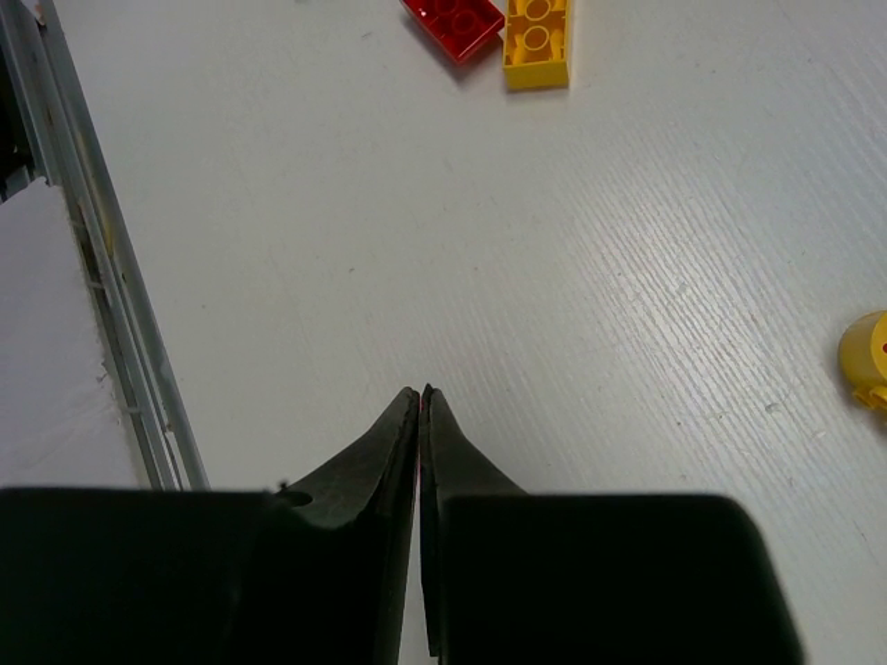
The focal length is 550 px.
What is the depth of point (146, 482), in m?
0.331
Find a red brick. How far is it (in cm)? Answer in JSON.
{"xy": [455, 21], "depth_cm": 28.3}
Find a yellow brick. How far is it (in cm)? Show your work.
Location: (535, 39)
Endpoints: (505, 45), (568, 47)
Apparent size = √((568 − 505)² + (47 − 45)²) = 63 px
Real size ≈ 3.3 cm
Depth = focal length × real size / apparent size = 550 × 3.3 / 63 = 28.8 cm
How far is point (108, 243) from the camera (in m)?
0.387
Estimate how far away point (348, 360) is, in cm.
30.0
